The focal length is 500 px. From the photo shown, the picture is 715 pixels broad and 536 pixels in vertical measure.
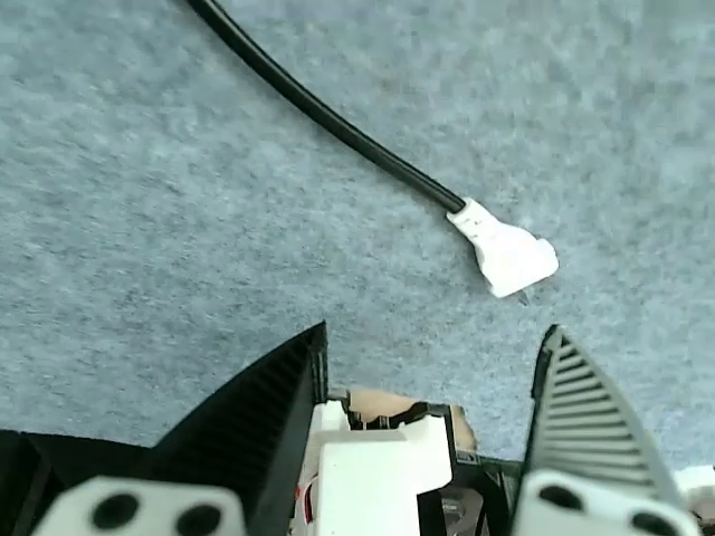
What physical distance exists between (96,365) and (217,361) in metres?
0.052

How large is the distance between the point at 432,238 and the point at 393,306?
0.118ft

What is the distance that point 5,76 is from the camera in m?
0.126

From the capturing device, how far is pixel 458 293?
0.608ft

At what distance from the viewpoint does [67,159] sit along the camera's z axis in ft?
0.469

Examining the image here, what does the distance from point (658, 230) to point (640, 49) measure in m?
0.065

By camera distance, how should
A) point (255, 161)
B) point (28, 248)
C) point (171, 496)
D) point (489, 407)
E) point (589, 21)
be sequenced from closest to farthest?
point (171, 496) → point (589, 21) → point (255, 161) → point (28, 248) → point (489, 407)

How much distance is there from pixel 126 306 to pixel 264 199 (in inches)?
3.01

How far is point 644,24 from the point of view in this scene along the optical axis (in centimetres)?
11.8

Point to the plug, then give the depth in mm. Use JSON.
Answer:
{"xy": [511, 257], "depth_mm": 168}

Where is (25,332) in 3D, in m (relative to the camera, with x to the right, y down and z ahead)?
(-0.131, 0.025, 0.200)

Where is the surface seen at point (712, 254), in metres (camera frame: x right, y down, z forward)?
(0.121, -0.005, 0.172)

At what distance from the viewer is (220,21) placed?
117 millimetres

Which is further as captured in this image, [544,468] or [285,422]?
[285,422]

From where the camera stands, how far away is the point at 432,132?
5.42 inches

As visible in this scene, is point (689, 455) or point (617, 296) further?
point (689, 455)

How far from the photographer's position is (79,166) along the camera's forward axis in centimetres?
14.5

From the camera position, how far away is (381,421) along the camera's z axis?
0.802 feet
